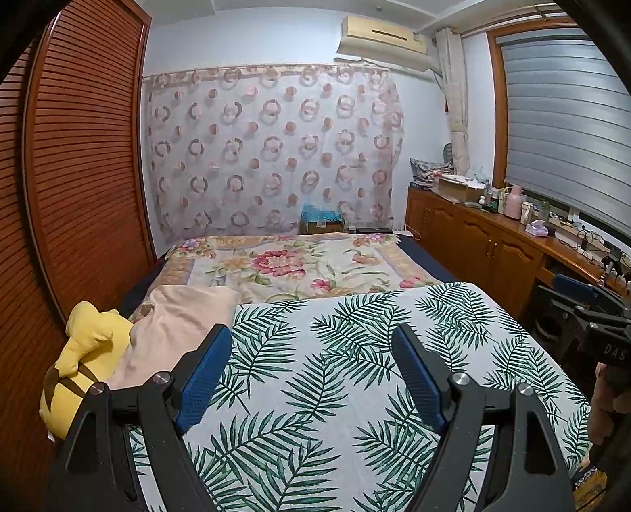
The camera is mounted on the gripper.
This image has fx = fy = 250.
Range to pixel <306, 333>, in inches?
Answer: 14.2
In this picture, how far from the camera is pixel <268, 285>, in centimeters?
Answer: 99.9
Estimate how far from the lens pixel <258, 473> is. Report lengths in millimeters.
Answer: 164
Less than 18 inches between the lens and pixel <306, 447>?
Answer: yep
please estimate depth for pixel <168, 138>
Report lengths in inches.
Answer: 63.7
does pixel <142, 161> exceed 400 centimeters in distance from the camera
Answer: nope
